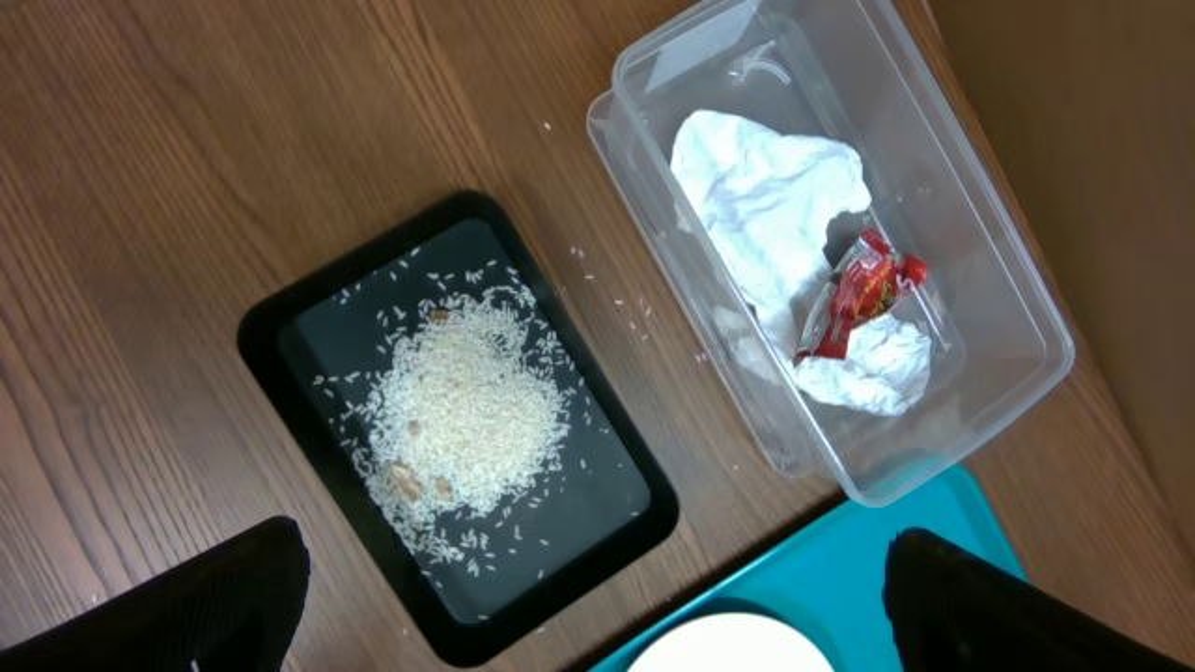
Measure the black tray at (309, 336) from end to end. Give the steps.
Real size ~ 28.7 cm
Opposite edges: (352, 253), (574, 599)
Size in pixels = sqrt((574 - 352)**2 + (599 - 253)**2) = 411 px
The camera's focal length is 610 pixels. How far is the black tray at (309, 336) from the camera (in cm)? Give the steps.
Distance from the camera = focal length * real size / size in pixels = 610 * 28.7 / 411 = 42.6 cm
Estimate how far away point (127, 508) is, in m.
0.389
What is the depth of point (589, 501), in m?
0.439
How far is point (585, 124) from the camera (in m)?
0.448
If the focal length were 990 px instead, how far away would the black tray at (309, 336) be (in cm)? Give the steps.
Distance from the camera = focal length * real size / size in pixels = 990 * 28.7 / 411 = 69.1 cm
